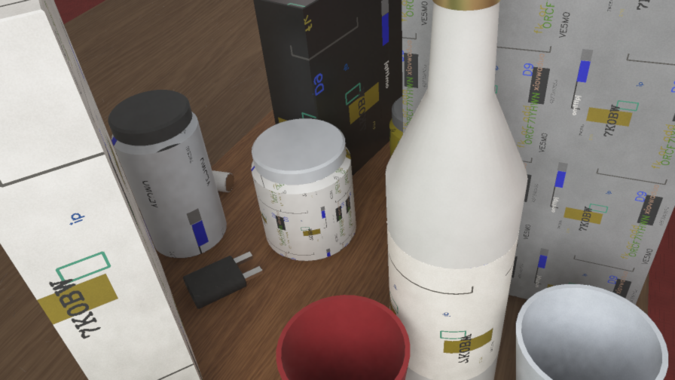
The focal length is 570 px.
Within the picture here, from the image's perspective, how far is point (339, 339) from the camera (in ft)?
1.250

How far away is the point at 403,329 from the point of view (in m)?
0.340

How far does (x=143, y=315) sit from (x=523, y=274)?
0.958 ft

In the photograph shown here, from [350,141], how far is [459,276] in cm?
29.9

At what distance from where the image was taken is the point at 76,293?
285mm

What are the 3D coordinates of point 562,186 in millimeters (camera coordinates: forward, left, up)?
(391, -154, 2)

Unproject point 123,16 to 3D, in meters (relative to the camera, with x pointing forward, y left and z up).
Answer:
(1.026, 0.384, 0.310)

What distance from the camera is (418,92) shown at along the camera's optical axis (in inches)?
15.28

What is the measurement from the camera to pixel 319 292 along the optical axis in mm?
497

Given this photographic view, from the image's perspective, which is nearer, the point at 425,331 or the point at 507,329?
the point at 425,331

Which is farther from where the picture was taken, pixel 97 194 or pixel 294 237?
pixel 294 237

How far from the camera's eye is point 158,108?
47.1 cm

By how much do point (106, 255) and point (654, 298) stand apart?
140.0cm

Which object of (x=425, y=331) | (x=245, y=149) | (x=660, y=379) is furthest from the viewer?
(x=245, y=149)

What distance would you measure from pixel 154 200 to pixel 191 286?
8.1cm

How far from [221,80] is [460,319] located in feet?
1.911

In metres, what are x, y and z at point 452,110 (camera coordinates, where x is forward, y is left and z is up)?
(0.270, -0.054, 0.038)

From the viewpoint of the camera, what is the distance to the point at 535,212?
41.4cm

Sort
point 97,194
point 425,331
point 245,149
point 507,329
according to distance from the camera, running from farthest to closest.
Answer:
point 245,149
point 507,329
point 425,331
point 97,194

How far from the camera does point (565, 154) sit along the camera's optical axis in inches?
14.74

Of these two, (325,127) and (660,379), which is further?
(325,127)

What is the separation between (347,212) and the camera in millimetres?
510

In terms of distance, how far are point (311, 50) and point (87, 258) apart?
10.87 inches
